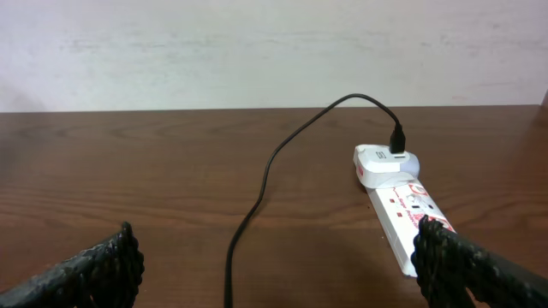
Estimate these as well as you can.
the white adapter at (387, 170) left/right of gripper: Right.
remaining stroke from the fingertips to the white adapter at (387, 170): 21.3 centimeters.
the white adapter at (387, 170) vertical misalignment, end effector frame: 8.1 centimeters down.
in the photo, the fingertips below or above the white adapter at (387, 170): Below.
